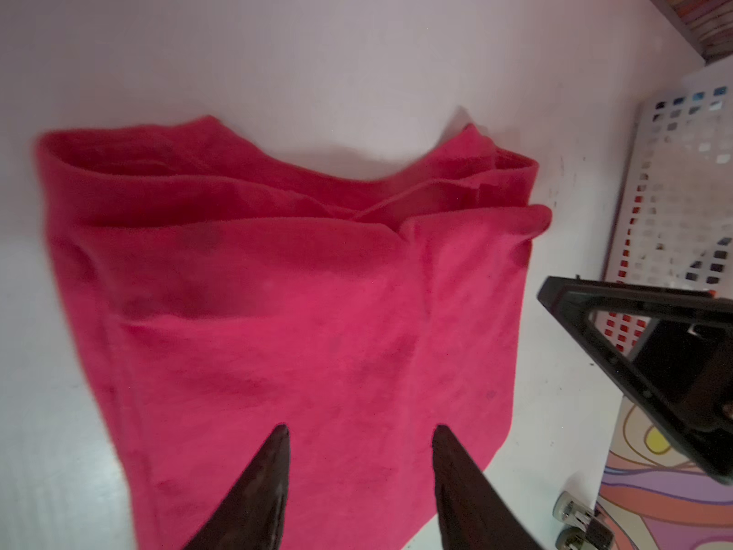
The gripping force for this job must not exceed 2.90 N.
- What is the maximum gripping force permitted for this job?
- The maximum permitted gripping force is 2.90 N.
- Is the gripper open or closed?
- The gripper is open.
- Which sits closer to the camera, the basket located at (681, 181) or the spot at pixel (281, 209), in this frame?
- The spot at pixel (281, 209)
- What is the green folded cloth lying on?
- The cloth is red, on a white surface.
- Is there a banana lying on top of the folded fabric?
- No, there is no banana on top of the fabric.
